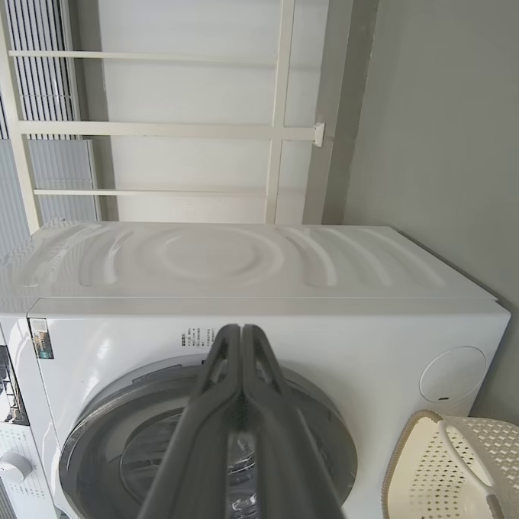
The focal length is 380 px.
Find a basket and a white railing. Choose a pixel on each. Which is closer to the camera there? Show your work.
Basket: pixel (472, 451), depth ~ 45.0 cm
White railing: pixel (276, 132), depth ~ 108.2 cm
Depths: 45.0 < 108.2
Answer: basket
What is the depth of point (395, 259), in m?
0.648
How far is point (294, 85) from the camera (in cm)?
113.9
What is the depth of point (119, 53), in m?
1.064
